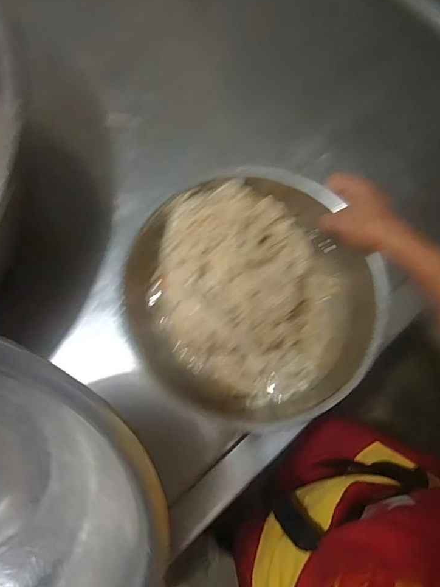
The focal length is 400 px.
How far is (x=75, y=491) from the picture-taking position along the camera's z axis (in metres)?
0.349

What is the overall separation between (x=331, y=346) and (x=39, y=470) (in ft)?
1.304

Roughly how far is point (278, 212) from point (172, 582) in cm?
114.8

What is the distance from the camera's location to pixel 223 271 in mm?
489

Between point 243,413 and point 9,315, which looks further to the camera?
point 9,315

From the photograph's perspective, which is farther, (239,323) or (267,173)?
(267,173)

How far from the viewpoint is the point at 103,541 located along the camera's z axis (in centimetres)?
33.2

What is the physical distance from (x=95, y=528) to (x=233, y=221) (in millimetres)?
383

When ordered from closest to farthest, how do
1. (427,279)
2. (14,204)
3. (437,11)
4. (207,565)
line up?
1. (427,279)
2. (14,204)
3. (437,11)
4. (207,565)

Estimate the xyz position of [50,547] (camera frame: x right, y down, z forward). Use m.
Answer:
(-0.151, 0.228, 0.351)

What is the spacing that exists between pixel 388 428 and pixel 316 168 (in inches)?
32.97

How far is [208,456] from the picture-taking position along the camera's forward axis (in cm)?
54.1

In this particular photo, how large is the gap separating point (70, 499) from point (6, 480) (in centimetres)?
5.8

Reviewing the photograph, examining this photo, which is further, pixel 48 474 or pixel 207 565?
pixel 207 565

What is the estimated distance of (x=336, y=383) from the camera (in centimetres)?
56.0

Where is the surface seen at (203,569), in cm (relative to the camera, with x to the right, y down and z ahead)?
(-4.7, 83.8, 117.0)

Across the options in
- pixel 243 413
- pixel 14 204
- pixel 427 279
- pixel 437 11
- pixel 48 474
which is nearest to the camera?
pixel 48 474

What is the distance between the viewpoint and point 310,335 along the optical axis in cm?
57.9

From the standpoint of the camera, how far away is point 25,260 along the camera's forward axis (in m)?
0.653

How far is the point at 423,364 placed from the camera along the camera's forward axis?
1.083 m

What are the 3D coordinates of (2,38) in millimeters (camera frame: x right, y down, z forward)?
(-250, -291, 490)

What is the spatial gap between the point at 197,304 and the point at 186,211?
126 millimetres

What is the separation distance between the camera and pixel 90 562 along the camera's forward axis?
0.327 meters
